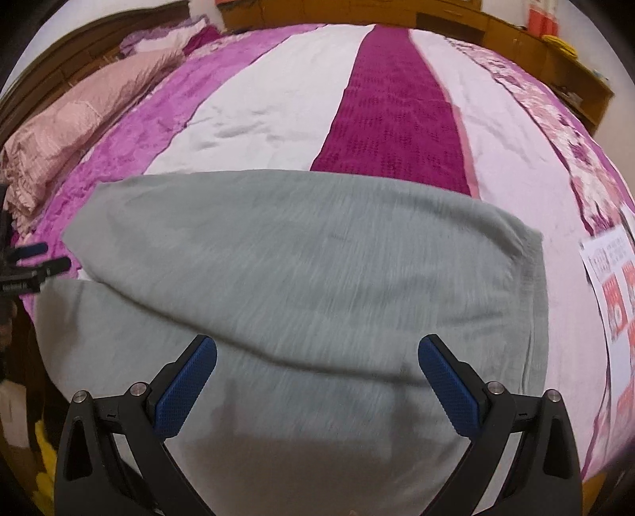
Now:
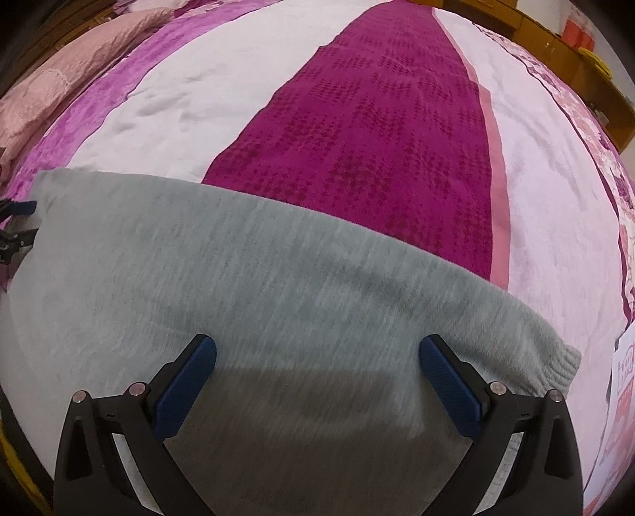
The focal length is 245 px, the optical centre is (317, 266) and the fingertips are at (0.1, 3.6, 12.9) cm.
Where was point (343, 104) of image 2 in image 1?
[376, 130]
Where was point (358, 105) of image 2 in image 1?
[385, 130]
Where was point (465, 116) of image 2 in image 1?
[445, 128]
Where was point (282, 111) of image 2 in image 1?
[341, 135]
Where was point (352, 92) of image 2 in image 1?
[378, 122]
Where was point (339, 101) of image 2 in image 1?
[372, 128]
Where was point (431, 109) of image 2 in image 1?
[424, 127]
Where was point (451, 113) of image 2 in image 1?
[436, 127]
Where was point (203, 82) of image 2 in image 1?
[271, 115]
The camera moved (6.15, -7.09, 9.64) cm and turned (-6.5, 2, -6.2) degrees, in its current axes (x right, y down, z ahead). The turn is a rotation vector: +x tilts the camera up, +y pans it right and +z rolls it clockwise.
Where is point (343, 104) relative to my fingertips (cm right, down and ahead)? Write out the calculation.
Match in image 1: (376, 130)
Lens distortion: too large to triangulate
Estimated depth ≈ 14.2 cm
Right of the camera ≈ 1.8 cm
Down from the camera ≈ -11.1 cm
From the fingertips = (right, down, depth) - fingertips = (1.8, -11.1, 14.2) - (0.1, 3.6, 12.9) = (1.7, -14.7, 1.3) cm
Between the fingers? no
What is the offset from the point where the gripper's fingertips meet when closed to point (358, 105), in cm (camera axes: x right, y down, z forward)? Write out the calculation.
Match in image 1: (385, 130)
Lens distortion: too large to triangulate
Estimated depth ≈ 14.0 cm
Right of the camera ≈ 2.8 cm
Down from the camera ≈ -11.0 cm
From the fingertips = (right, down, depth) - fingertips = (2.8, -11.0, 14.0) - (0.1, 3.6, 12.9) = (2.7, -14.6, 1.1) cm
Between the fingers? no
